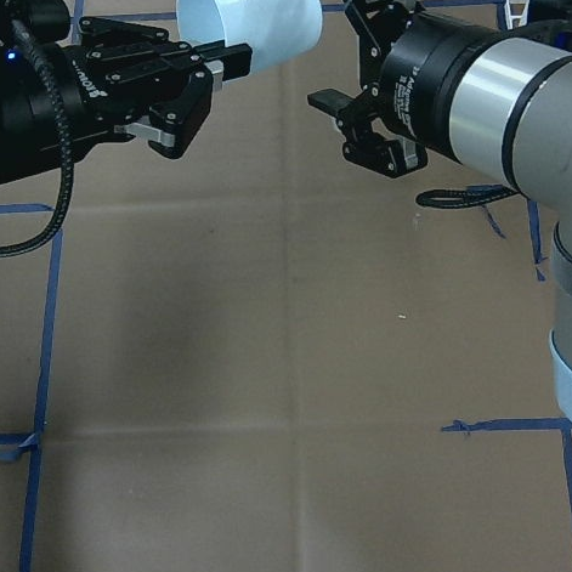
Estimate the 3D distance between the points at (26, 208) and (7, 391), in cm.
19.4
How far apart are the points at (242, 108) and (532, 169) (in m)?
0.563
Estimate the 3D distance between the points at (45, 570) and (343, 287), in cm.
37.3
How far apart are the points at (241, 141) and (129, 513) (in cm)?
38.9
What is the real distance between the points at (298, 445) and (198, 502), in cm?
10.3
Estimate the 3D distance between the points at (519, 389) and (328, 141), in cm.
31.6
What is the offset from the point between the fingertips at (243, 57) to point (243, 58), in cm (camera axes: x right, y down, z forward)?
0.1, 0.3, -1.5
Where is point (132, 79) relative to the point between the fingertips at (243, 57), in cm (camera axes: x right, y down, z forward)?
-6.3, 2.5, -6.7
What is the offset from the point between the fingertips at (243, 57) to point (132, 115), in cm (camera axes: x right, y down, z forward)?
-6.1, 4.7, -7.7
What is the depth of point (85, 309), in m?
0.846
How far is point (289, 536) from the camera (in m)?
0.749
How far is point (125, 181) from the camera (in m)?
0.904
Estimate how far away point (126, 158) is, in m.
0.912
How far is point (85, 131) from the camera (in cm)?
47.9
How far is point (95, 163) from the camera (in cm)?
91.3
